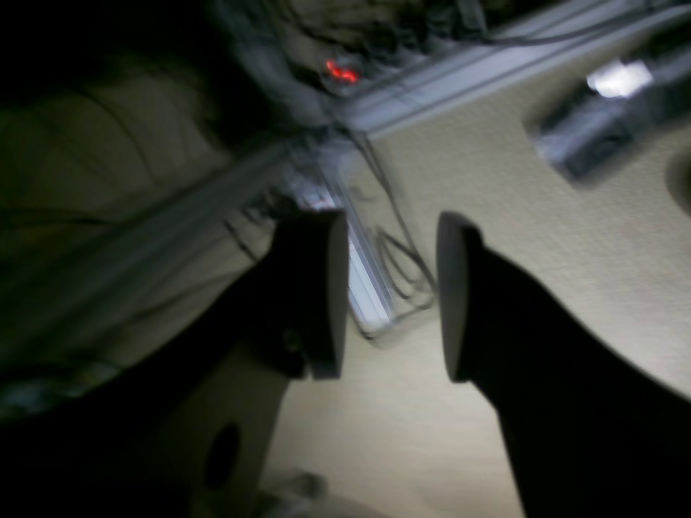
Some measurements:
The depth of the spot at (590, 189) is 55 centimeters.
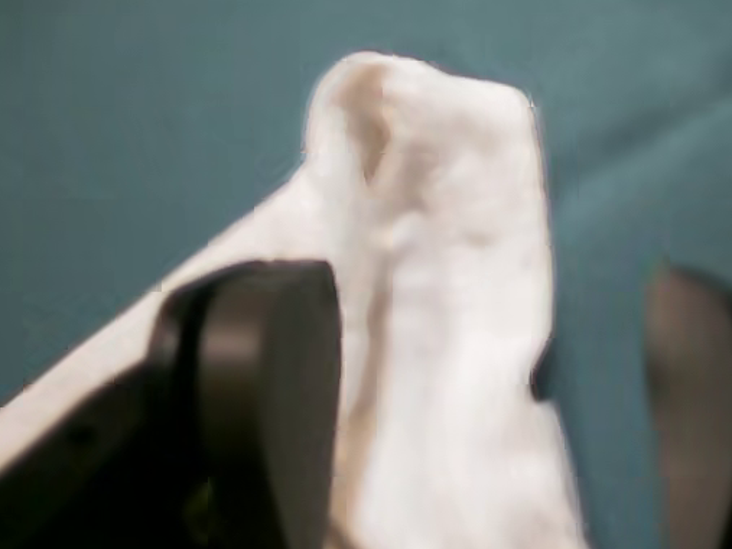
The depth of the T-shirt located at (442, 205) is 19 centimeters.
